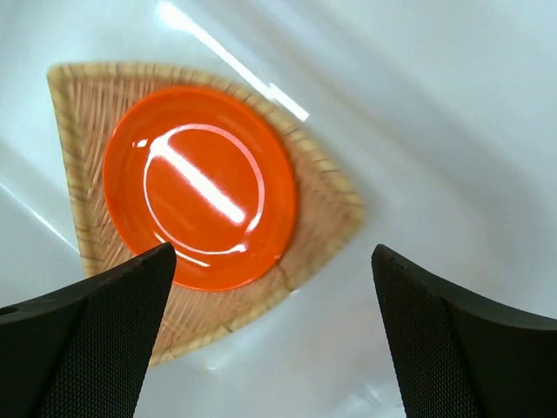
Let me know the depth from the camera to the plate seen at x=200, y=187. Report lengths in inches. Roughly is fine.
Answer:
10 inches.
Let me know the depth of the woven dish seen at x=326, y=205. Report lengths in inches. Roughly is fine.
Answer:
9 inches.
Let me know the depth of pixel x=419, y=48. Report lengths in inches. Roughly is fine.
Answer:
8 inches.
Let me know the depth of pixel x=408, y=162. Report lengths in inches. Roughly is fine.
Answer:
9 inches.
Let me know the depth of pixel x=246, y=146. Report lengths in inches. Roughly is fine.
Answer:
9 inches.
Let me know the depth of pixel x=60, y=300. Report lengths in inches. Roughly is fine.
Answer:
3 inches.
